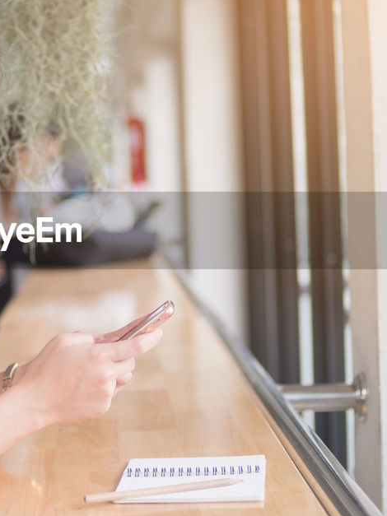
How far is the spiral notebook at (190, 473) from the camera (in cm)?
106.7
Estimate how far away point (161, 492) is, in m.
1.002
